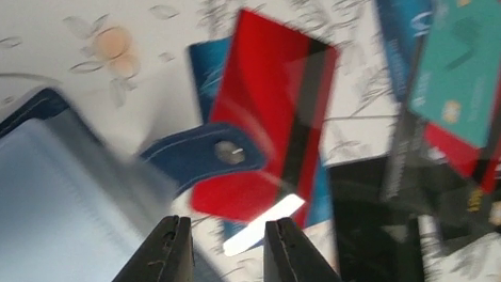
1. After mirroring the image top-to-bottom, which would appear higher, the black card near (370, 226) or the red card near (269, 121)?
the black card
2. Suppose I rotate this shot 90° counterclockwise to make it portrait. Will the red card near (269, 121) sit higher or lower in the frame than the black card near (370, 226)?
lower
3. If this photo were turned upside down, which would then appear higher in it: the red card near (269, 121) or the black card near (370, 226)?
the black card
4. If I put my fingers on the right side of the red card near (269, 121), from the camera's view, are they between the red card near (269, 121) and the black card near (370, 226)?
yes
